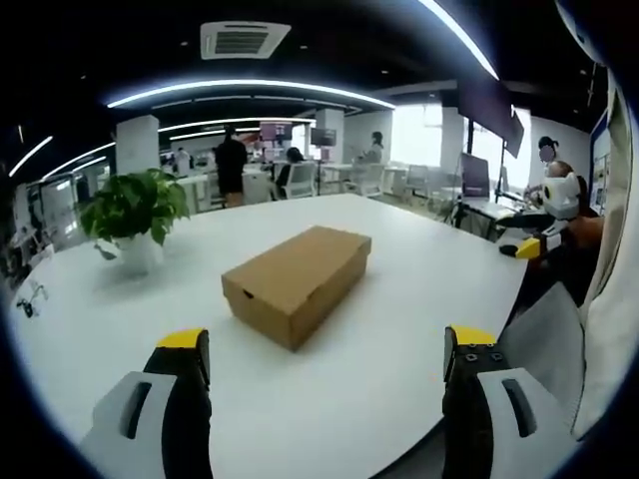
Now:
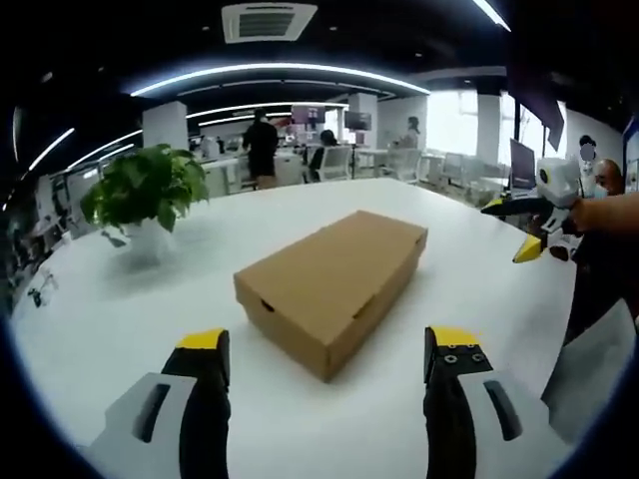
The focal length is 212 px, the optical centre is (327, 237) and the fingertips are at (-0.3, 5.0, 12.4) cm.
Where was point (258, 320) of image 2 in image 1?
[238, 311]
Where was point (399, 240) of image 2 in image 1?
[345, 247]
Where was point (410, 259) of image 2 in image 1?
[355, 261]
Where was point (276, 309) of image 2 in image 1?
[254, 296]
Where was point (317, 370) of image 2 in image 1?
[284, 341]
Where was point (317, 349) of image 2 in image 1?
[283, 320]
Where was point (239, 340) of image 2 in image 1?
[220, 333]
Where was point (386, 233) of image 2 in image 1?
[336, 242]
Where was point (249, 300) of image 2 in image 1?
[233, 293]
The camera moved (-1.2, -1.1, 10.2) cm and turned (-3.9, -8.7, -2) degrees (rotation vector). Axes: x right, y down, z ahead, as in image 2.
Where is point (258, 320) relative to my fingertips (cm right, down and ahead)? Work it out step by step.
Match in image 1: (238, 311)
Lens distortion: large, but it mostly cancels out here
Corrected for the turn = (238, 311) rotated by (3.9, 8.7, 2) degrees = (273, 290)
Disparity in y = 290 - 320 = -30 px
Pixels from centre = 290 - 237 = 53 px
Depth = (focal length · move down - pixels from centre · move ahead) / disparity = (212 · (-1.1) - 53 · 10.2) / (-30) = (-233.2 - 540.6) / (-30) = -773.8 / (-30) = 25.8 cm
Right of the camera ≈ -9.3 cm
Down from the camera ≈ 11.2 cm
From the fingertips = (right, down, depth) - fingertips = (-9.3, 11.2, 25.8) - (-0.3, 5.0, 12.4) = (-9.0, 6.2, 13.4) cm
Between the fingers? no
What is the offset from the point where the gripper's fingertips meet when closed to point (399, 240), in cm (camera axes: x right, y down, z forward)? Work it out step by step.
Match in image 1: (345, 247)
Lens distortion: too large to triangulate
Depth by eye ≈ 32.2 cm
Right of the camera ≈ 11.5 cm
Down from the camera ≈ 0.5 cm
From the fingertips = (right, down, depth) - fingertips = (11.5, 0.5, 32.2) - (-0.3, 5.0, 12.4) = (11.8, -4.5, 19.8) cm
Between the fingers? no
